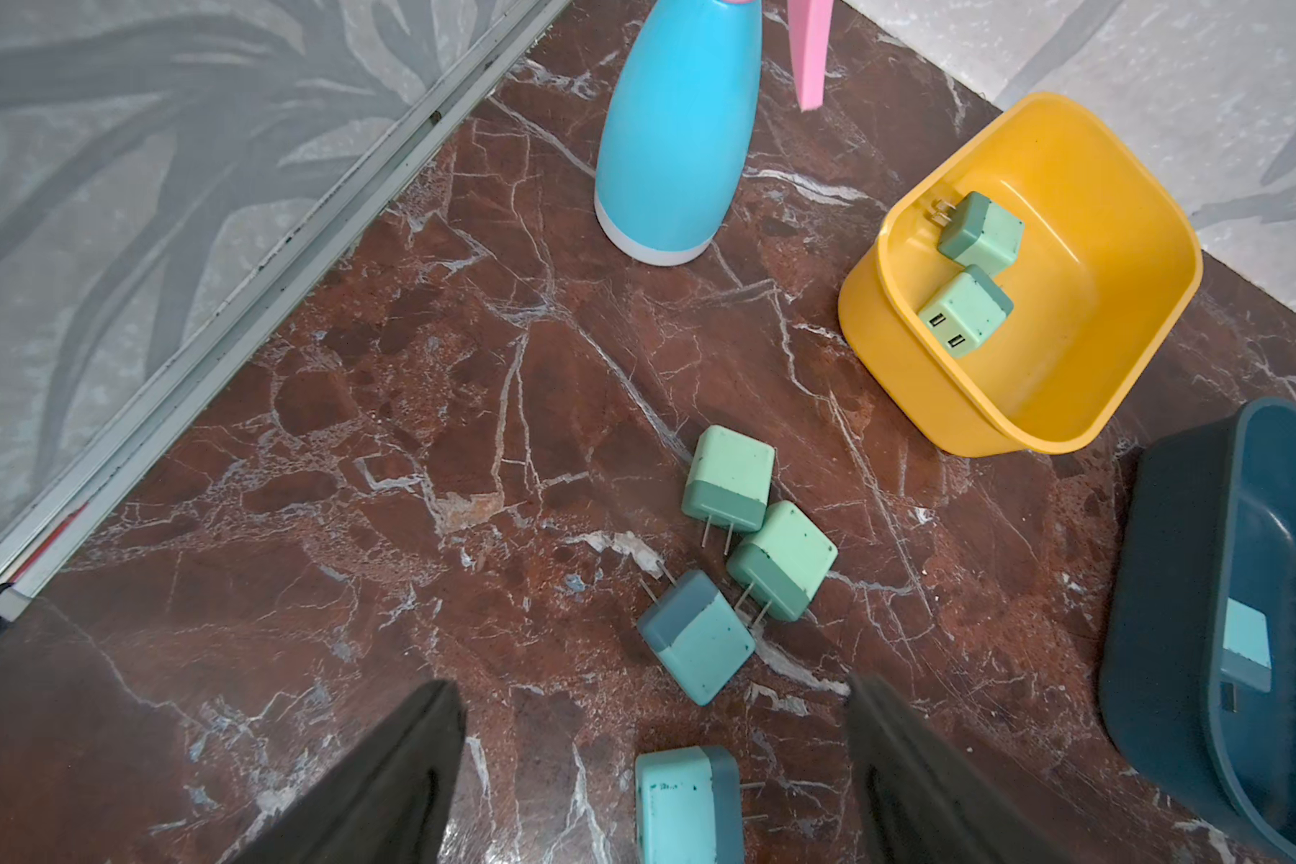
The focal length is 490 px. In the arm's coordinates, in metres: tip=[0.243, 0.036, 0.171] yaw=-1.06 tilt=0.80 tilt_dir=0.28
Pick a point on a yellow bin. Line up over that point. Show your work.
Yellow bin: at (1086, 338)
Going straight down, the gripper lands at: (578, 633)
Error right in the picture ≈ 0.359 m
Error up in the picture ≈ 0.184 m
Picture right, in the arm's axes = (cos(yaw), sin(yaw)) = (cos(-1.06), sin(-1.06)) = (0.489, -0.872)
Picture up, in the arm's axes = (-sin(yaw), cos(yaw)) = (0.872, 0.489)
Move = error right × picture right + error up × picture up = 0.359 × (0.489, -0.872) + 0.184 × (0.872, 0.489) = (0.336, -0.223) m
Target = tip + move = (0.243, 0.036) + (0.336, -0.223) = (0.579, -0.187) m
Length of the move = √(0.336² + (-0.223)²) = 0.403 m
Already lined up (within 0.02 m)? 0.403 ≥ 0.02, so no
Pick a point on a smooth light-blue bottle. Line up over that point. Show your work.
Smooth light-blue bottle: at (672, 127)
Going straight down, the gripper lands at: (578, 633)
Error right in the picture ≈ 0.027 m
Error up in the picture ≈ 0.215 m
Picture right, in the arm's axes = (cos(yaw), sin(yaw)) = (cos(-1.06), sin(-1.06)) = (0.489, -0.872)
Picture up, in the arm's axes = (-sin(yaw), cos(yaw)) = (0.872, 0.489)
Move = error right × picture right + error up × picture up = 0.027 × (0.489, -0.872) + 0.215 × (0.872, 0.489) = (0.201, 0.082) m
Target = tip + move = (0.243, 0.036) + (0.201, 0.082) = (0.444, 0.118) m
Length of the move = √(0.201² + 0.082²) = 0.217 m
Already lined up (within 0.02 m)? 0.217 ≥ 0.02, so no
